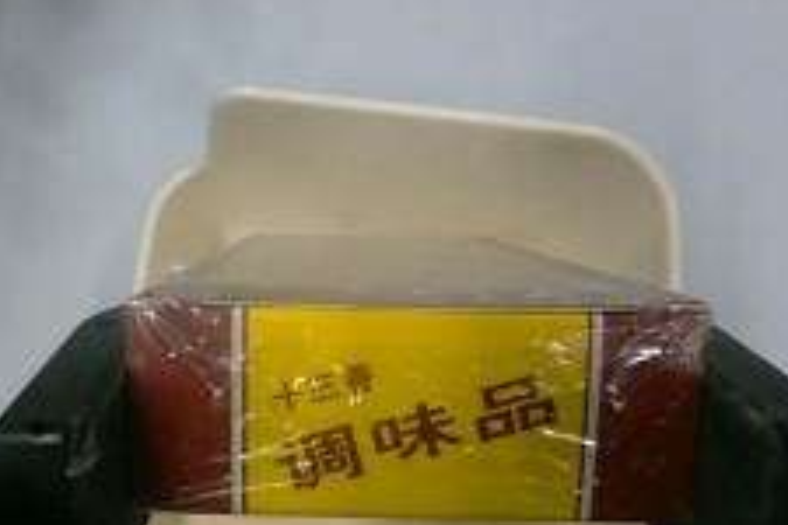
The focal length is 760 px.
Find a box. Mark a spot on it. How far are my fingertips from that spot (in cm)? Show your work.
Where the fingertips would meet: at (374, 365), depth: about 11.2 cm
Box: at (379, 376), depth: about 7.7 cm
Forward = object depth - fingertip depth = 7.7 - 11.2 = -3.5 cm
Right of the fingertips: about -0.2 cm
Down from the fingertips: about -0.1 cm
Distance = sqrt(forward^2 + right^2 + down^2) = sqrt((-3.5)^2 + (-0.2)^2 + (-0.1)^2) = 3.5 cm
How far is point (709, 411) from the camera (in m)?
0.078
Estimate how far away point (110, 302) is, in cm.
27.7
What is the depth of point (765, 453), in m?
0.069
